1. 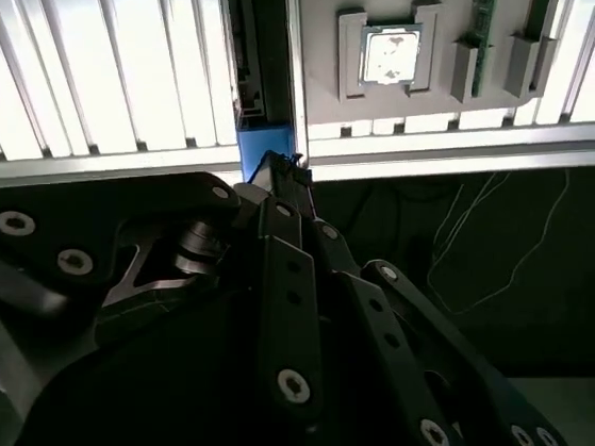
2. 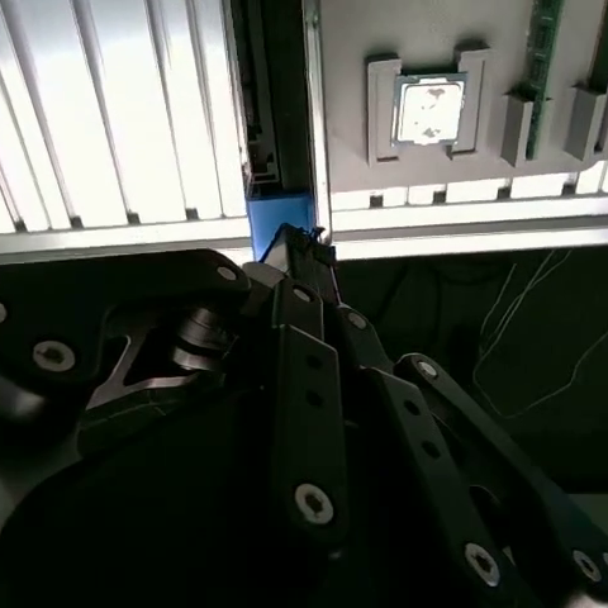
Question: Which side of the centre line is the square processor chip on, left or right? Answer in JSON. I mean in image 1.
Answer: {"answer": "right"}

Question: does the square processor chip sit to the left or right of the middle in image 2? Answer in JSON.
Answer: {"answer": "right"}

